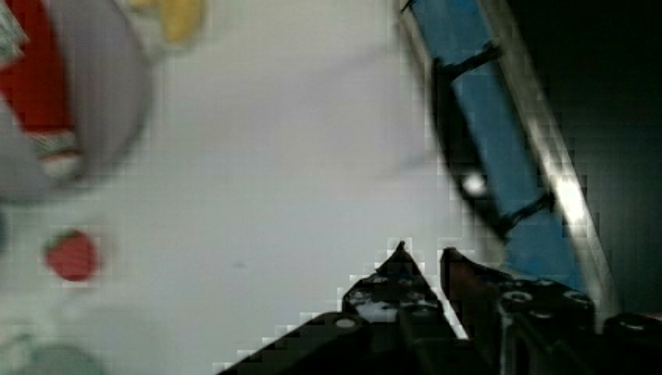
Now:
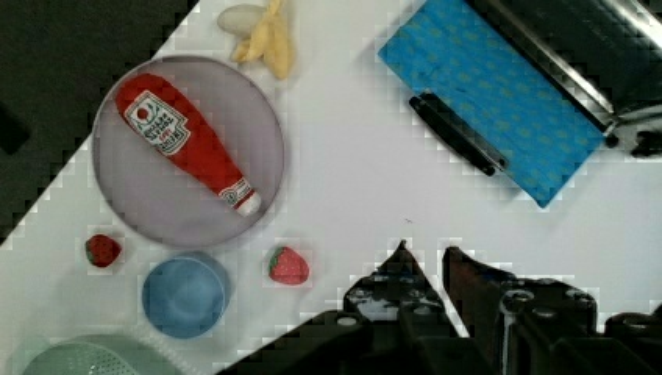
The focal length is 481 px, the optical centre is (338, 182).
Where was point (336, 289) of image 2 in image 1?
hidden
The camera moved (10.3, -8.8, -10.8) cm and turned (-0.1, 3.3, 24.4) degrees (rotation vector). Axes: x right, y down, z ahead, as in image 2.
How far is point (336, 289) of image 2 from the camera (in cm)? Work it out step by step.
In image 1: hidden, so can't triangulate
Depth by eye ≈ 52.2 cm
